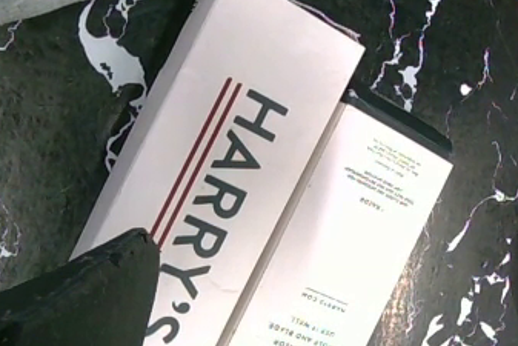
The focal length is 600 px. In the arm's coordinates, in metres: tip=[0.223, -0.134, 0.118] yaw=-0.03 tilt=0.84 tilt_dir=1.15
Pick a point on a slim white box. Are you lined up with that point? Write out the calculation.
Slim white box: at (252, 80)
Spot straight below the gripper: (257, 201)
Error right in the picture ≈ -0.002 m
Error up in the picture ≈ 0.043 m
Picture right, in the arm's axes = (cos(yaw), sin(yaw)) = (cos(-0.03), sin(-0.03)) = (1.000, -0.030)
Picture up, in the arm's axes = (-sin(yaw), cos(yaw)) = (0.030, 1.000)
Move = error right × picture right + error up × picture up = -0.002 × (1.000, -0.030) + 0.043 × (0.030, 1.000) = (-0.001, 0.043) m
Goal = tip + move = (0.223, -0.134) + (-0.001, 0.043) = (0.222, -0.091) m
Length of the move = √((-0.001)² + 0.043²) = 0.043 m
Lined up (within 0.02 m)? 0.043 ≥ 0.02, so no
